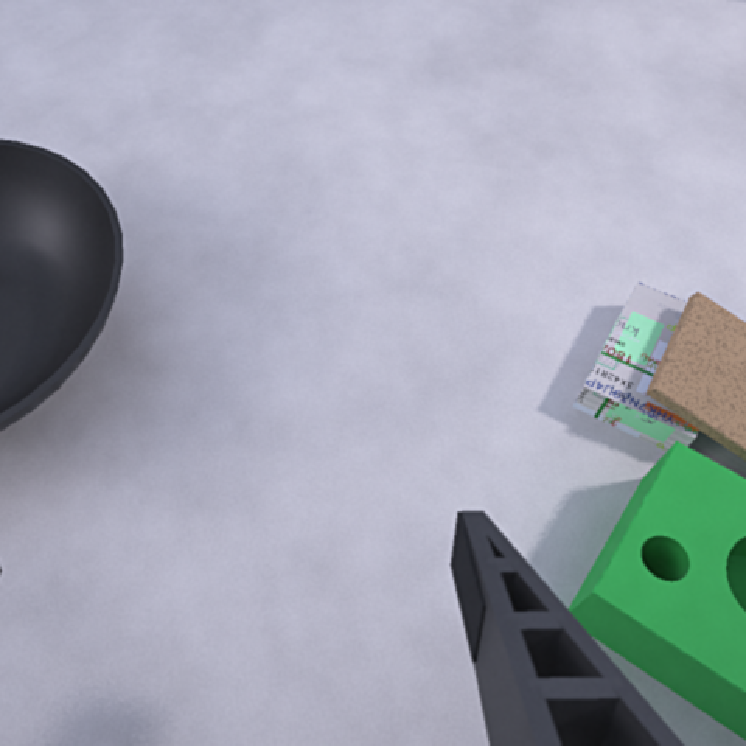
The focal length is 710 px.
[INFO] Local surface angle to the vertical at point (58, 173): 25 degrees
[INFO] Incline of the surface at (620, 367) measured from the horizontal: 0 degrees
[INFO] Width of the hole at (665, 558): 13 millimetres
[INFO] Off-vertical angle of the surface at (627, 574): 90 degrees
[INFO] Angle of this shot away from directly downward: 32 degrees
